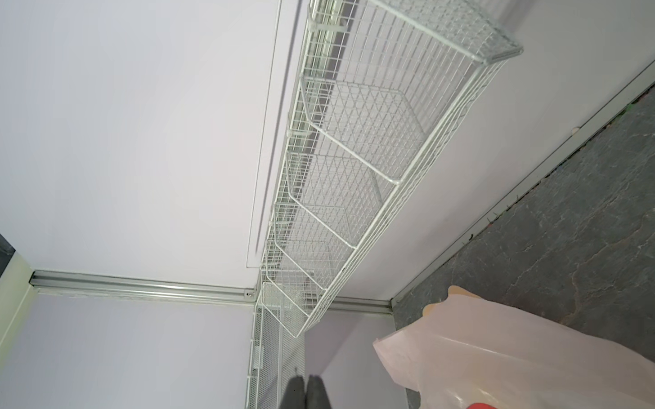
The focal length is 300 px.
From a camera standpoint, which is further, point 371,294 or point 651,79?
point 371,294

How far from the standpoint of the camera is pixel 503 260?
1.748 feet

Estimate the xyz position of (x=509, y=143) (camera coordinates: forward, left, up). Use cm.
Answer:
(48.0, -26.9, 8.4)

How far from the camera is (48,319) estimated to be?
0.635 metres

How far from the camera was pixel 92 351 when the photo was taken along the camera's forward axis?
0.626 m

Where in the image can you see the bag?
[568, 404]

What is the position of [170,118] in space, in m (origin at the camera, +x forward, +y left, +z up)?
(0.399, 0.213, 0.108)

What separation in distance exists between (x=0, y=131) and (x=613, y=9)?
77.0cm

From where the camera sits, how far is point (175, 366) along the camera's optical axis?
657 millimetres

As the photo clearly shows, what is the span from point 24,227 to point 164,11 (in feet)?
1.849

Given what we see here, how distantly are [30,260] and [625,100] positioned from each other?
1115mm

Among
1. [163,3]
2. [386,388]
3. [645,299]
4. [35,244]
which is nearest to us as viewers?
[163,3]

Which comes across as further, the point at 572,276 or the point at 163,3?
the point at 572,276

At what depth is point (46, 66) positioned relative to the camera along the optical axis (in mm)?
340

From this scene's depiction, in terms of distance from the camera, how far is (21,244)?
60.5cm

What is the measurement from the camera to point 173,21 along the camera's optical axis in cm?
31.6

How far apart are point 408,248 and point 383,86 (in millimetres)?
397

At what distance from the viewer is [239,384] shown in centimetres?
67.4
